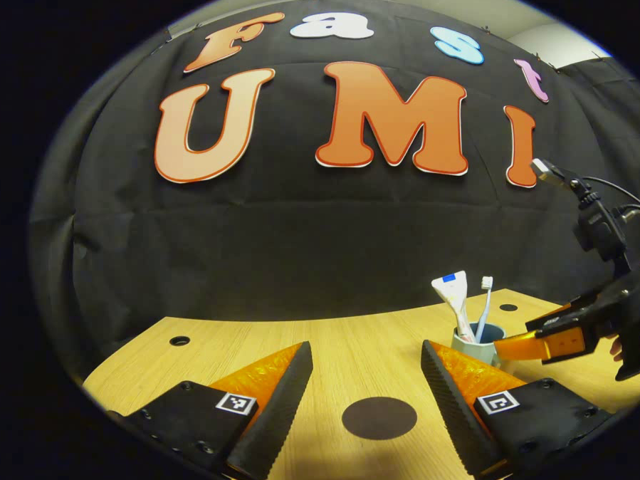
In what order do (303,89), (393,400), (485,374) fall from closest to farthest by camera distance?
(485,374) → (393,400) → (303,89)

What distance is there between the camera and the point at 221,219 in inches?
18.34

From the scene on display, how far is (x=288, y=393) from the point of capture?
87 mm

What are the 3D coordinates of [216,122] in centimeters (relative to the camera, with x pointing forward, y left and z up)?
(41.0, 24.7, 29.2)

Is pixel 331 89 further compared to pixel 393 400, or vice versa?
pixel 331 89

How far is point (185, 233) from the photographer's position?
1.525ft

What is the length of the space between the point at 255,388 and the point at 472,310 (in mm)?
632

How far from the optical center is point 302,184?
1.506 feet

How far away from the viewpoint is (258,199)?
1.512 feet

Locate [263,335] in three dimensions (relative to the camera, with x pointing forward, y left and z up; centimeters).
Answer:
(49.2, 14.7, -25.4)

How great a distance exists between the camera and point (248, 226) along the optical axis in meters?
0.474

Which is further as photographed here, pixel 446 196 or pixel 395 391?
pixel 446 196

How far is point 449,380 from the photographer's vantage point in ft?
0.241

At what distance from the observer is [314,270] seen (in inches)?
20.18

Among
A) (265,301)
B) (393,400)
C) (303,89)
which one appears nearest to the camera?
(393,400)

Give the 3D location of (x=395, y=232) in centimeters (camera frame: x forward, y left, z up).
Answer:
(50.0, -17.1, 2.0)

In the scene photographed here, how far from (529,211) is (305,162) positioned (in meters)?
0.669

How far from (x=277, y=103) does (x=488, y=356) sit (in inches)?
25.92

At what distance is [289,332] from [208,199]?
0.390 m

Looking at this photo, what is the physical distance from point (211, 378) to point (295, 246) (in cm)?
36.1

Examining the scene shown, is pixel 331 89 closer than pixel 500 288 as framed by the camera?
Yes

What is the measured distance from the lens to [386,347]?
411 millimetres

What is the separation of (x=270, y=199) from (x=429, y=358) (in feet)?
1.417
